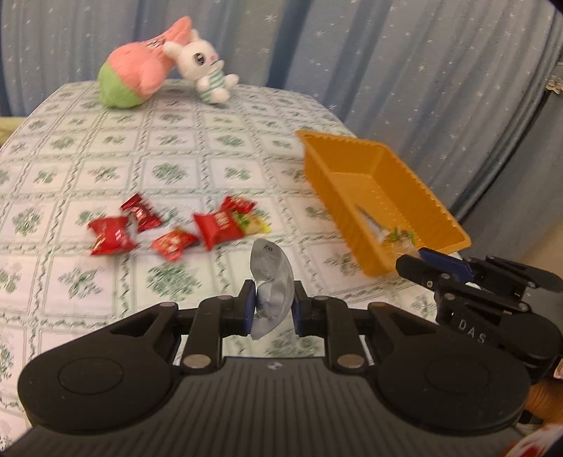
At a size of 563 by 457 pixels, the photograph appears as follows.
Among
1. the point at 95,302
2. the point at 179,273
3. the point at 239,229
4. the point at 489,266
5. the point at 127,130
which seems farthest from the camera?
the point at 127,130

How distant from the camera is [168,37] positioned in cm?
42.1

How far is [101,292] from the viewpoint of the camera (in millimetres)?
208

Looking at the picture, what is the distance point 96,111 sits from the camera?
0.415m

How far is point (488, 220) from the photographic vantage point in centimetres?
93.2

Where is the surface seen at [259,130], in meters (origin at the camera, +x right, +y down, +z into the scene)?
(-0.028, -0.180, 0.496)

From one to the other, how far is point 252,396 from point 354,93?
99.9cm

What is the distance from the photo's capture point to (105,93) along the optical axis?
1.310 ft

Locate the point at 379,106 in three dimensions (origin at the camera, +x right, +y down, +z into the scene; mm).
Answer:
(394, -438, 865)

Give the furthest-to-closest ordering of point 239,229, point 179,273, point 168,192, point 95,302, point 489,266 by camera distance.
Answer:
point 168,192 > point 239,229 > point 179,273 > point 95,302 > point 489,266

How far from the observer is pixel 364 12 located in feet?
2.036

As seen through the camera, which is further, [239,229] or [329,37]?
[329,37]

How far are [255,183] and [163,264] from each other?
18.7cm

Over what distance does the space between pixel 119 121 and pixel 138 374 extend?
0.495 m

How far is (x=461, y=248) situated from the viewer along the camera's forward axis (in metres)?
0.309

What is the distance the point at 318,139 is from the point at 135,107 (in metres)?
0.379

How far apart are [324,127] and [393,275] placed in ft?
1.373

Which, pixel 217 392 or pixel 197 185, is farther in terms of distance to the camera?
pixel 197 185

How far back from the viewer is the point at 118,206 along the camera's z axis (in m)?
0.284

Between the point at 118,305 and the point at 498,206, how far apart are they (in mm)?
1357

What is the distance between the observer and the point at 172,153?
0.378 meters

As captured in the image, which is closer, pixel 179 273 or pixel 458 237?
pixel 179 273

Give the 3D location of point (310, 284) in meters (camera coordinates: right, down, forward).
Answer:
(0.040, 0.069, 0.285)
